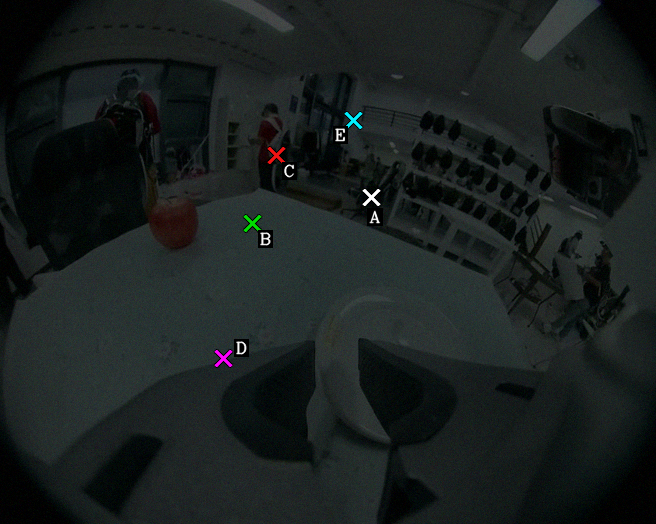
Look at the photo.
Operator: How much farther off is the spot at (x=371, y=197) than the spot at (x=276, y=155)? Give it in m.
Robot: 0.586 m.
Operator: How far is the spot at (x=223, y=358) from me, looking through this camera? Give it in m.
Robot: 0.114 m.
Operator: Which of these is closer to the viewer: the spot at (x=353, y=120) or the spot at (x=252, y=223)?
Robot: The spot at (x=252, y=223).
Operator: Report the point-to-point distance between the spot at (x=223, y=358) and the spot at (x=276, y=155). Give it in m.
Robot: 2.322 m.
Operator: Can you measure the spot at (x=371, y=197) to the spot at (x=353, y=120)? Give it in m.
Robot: 4.932 m.
